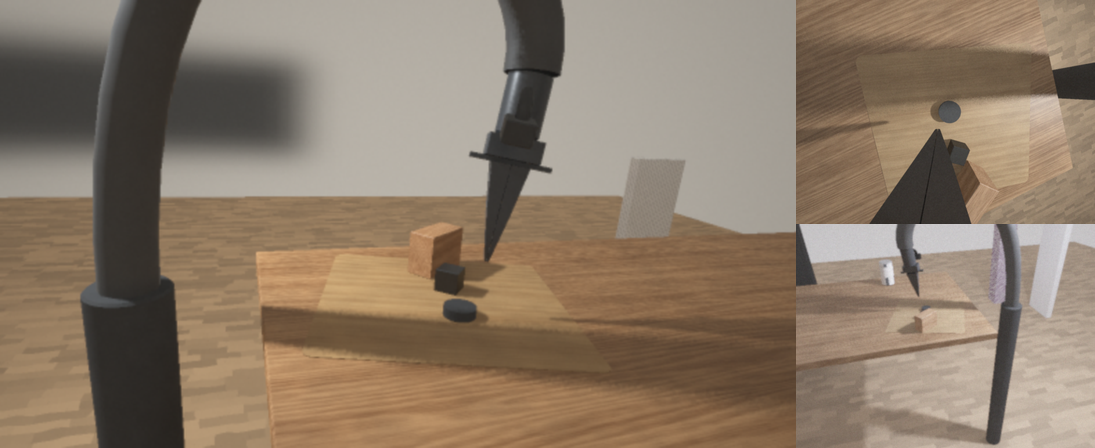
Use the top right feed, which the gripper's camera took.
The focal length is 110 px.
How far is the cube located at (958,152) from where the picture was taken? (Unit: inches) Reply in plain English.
About 7.5 inches from the camera.
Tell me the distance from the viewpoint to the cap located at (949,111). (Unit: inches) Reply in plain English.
The depth is 7.7 inches.
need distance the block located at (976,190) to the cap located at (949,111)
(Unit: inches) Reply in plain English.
Straight line: 5.1 inches.
